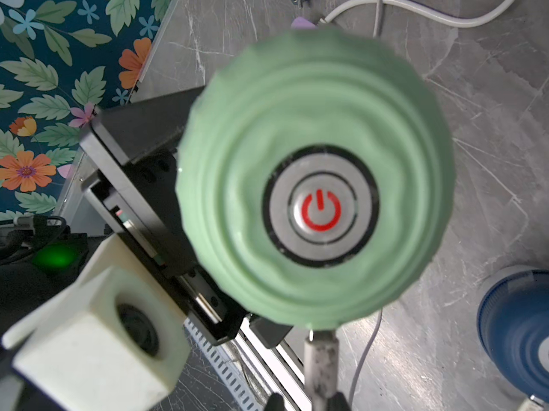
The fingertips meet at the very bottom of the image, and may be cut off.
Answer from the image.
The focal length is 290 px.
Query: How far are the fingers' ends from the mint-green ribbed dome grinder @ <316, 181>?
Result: The mint-green ribbed dome grinder @ <316, 181> sits 7.1 cm from the gripper's fingertips.
